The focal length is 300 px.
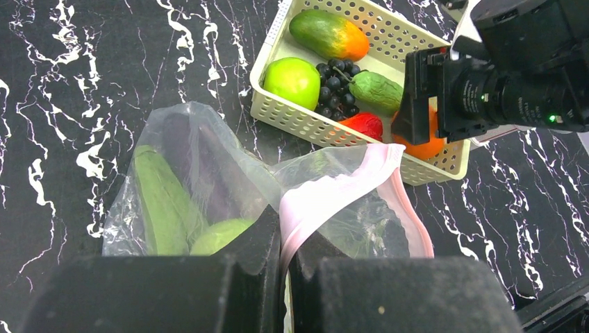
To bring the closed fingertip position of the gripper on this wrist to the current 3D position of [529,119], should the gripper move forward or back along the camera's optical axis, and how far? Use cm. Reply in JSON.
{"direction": "forward", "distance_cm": 8.4}

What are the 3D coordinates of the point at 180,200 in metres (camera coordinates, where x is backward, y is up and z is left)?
(-0.355, -0.037, 0.128)

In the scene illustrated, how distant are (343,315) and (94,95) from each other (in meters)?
0.423

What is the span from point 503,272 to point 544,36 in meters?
0.395

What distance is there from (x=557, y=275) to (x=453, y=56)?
44.5cm

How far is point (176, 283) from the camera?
0.032 meters

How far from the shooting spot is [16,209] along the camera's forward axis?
1.010 feet

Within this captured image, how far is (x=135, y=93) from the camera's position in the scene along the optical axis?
37.5 centimetres

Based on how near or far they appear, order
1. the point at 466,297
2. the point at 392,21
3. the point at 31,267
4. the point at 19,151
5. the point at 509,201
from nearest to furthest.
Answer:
the point at 466,297 < the point at 31,267 < the point at 19,151 < the point at 392,21 < the point at 509,201

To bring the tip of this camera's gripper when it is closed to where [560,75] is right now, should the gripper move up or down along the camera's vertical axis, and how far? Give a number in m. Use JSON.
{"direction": "up", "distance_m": 0.084}

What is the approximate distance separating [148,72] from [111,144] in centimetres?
10.7

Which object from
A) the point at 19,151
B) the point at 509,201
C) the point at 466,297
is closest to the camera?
the point at 466,297

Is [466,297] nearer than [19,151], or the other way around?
[466,297]

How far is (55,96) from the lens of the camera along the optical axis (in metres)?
0.348

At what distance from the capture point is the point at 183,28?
16.46 inches

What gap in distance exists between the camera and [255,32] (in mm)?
451

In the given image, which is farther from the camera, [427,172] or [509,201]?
[509,201]

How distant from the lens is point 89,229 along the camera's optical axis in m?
0.322

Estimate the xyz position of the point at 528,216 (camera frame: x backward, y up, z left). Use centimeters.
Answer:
(-50.4, -8.1, -40.8)

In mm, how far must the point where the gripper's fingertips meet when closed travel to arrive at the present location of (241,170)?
237

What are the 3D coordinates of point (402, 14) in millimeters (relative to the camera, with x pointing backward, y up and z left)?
(-551, 286, -210)

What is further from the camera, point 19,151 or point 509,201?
point 509,201

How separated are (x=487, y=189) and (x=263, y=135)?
38.2 centimetres

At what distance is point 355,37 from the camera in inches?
16.70

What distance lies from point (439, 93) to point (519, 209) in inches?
13.38

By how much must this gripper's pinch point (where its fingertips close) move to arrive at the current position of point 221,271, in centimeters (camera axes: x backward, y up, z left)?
(11.4, 0.6, 0.6)

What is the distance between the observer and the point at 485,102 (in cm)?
26.6
